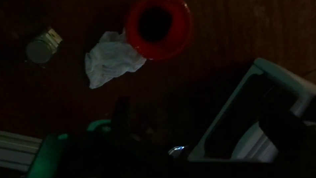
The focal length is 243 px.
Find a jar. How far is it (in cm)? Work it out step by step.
Pixel: (52, 39)
Endpoints: (35, 37), (51, 56)
Span in pixels = √((51 - 35)² + (56 - 37)²) = 25 px
Real span ≈ 4.5 cm
Distance from the camera = focal length · real span / span in pixels = 243 · 4.5 / 25 = 43.7 cm
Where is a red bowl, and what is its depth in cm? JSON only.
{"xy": [179, 30], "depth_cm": 55.0}
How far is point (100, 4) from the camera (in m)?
0.525
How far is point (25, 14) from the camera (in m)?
0.510
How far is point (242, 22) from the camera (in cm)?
60.1
